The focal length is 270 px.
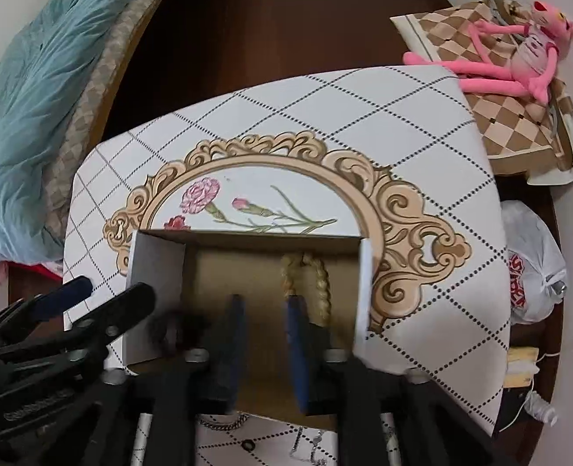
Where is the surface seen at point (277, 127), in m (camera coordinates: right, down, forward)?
(-0.008, -0.108, 0.263)

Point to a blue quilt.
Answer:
[47, 89]

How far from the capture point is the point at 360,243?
0.533 ft

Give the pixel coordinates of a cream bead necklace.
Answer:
(326, 282)

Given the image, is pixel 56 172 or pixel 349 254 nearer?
pixel 349 254

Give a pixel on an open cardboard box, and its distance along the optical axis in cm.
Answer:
(155, 269), 21.8 cm

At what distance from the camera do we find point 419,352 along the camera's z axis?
0.187 m

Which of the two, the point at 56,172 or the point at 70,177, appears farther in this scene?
the point at 70,177

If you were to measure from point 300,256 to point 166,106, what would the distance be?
1042 millimetres

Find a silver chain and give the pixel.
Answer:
[222, 421]

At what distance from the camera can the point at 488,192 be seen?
192 millimetres

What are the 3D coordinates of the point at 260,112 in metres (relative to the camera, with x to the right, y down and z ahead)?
(-0.027, -0.131, 0.273)

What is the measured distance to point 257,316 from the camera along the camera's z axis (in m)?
0.228

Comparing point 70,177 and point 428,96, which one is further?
point 70,177

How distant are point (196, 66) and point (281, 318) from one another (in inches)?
45.16

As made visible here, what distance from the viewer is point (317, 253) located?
8.62 inches

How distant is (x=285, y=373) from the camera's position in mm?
213

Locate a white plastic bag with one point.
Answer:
(535, 269)

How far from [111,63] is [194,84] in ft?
1.550

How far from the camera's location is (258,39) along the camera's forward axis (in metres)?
0.902

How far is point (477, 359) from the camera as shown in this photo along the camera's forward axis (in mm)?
168

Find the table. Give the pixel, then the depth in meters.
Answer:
[420, 121], 0.222 meters

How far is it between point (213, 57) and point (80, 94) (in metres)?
0.678
